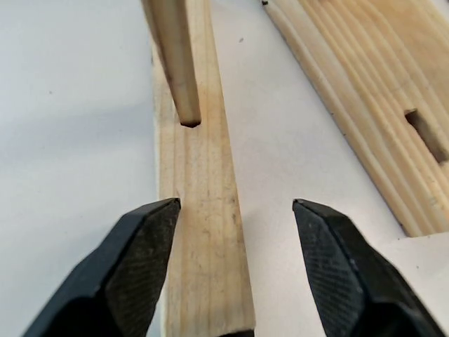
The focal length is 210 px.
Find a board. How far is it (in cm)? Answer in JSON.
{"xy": [206, 294], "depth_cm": 8.8}
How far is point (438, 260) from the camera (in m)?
0.135
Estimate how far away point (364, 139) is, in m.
0.138
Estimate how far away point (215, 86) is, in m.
0.121
